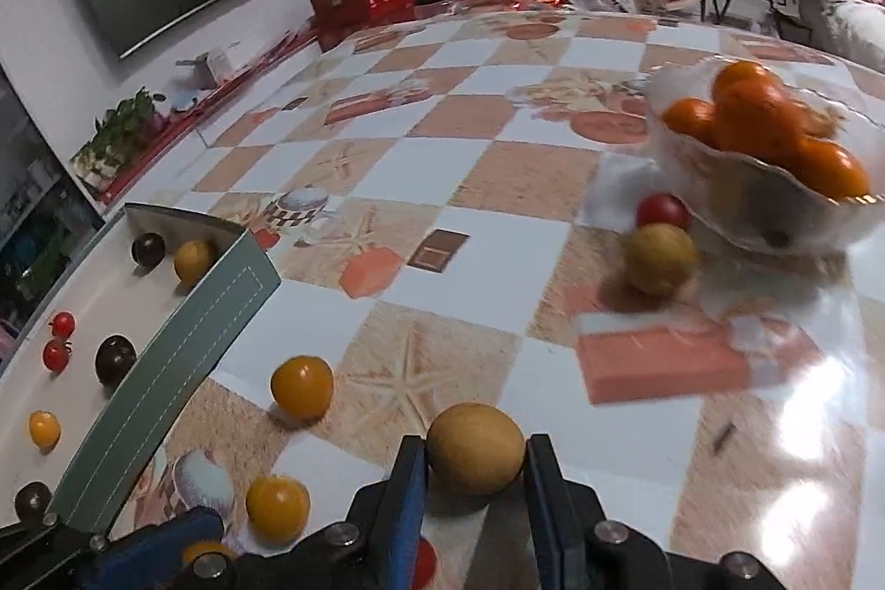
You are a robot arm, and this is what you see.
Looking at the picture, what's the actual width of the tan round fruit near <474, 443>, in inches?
Around 1.0 inches.

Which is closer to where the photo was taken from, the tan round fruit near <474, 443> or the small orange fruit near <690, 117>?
The tan round fruit.

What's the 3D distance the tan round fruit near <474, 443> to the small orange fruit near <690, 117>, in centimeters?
Around 15.5 centimeters.

